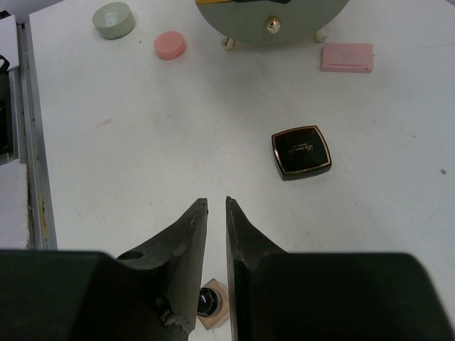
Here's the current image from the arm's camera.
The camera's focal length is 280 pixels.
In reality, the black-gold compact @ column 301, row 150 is 2.6 inches wide.
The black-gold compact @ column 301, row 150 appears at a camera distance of 13.9 inches.
